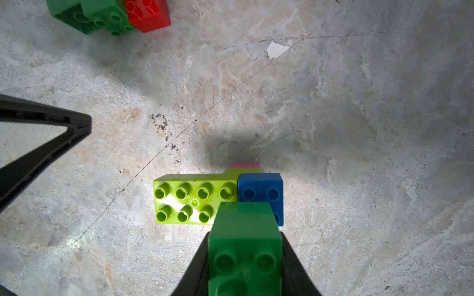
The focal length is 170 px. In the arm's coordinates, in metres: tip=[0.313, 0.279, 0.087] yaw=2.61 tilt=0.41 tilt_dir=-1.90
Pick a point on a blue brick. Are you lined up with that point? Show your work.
Blue brick: pixel (260, 195)
Going straight down, the gripper lands at: (242, 241)
Offset right in the picture ≈ 0.011 m
Offset up in the picture ≈ 0.017 m
Picture right, in the arm's axes = (cos(yaw), sin(yaw)) = (cos(2.61), sin(2.61)) = (-0.862, 0.507)
Picture up, in the arm's axes = (-sin(yaw), cos(yaw)) = (-0.507, -0.862)
Move = offset right × picture right + offset up × picture up = 0.011 × (-0.862, 0.507) + 0.017 × (-0.507, -0.862) = (-0.018, -0.009) m
New position = tip + move = (0.313, 0.279) + (-0.018, -0.009) = (0.295, 0.270) m
Distance to move = √((-0.018)² + (-0.009)²) = 0.02012 m
Lined up (within 0.02 m)? 0.02012 ≥ 0.02, so no
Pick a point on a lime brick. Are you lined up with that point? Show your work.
Lime brick: pixel (195, 199)
Going straight down, the gripper lands at: (242, 241)
Offset right in the picture ≈ -0.038 m
Offset up in the picture ≈ 0.010 m
Picture right, in the arm's axes = (cos(yaw), sin(yaw)) = (cos(2.61), sin(2.61)) = (-0.862, 0.507)
Picture up, in the arm's axes = (-sin(yaw), cos(yaw)) = (-0.507, -0.862)
Move = offset right × picture right + offset up × picture up = -0.038 × (-0.862, 0.507) + 0.010 × (-0.507, -0.862) = (0.028, -0.028) m
New position = tip + move = (0.313, 0.279) + (0.028, -0.028) = (0.341, 0.251) m
Distance to move = √(0.028² + (-0.028)²) = 0.040 m
Lined up (within 0.02 m)? 0.040 ≥ 0.02, so no
